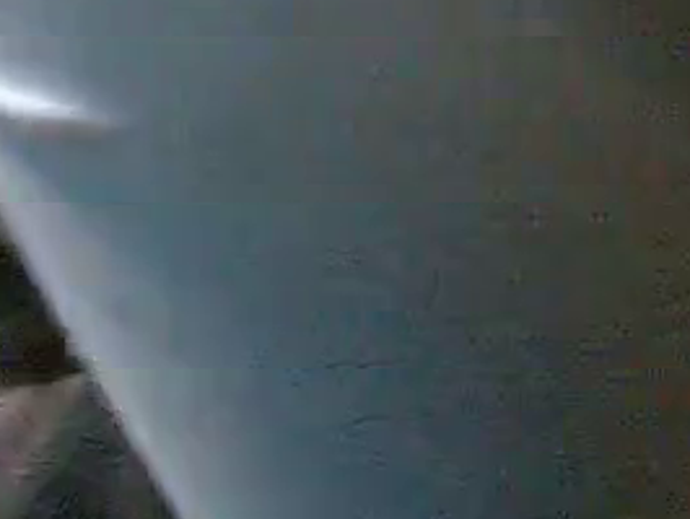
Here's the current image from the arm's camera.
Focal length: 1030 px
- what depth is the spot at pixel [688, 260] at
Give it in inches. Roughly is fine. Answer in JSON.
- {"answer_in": 2}
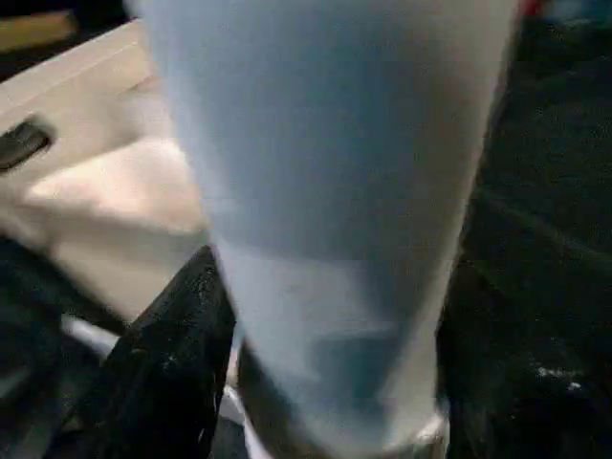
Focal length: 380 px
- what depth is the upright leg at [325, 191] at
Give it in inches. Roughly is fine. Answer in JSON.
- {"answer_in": 2}
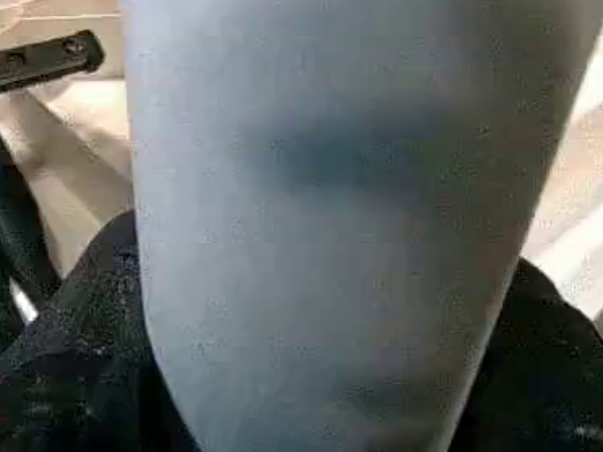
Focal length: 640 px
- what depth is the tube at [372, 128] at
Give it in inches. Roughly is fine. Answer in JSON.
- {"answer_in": 2}
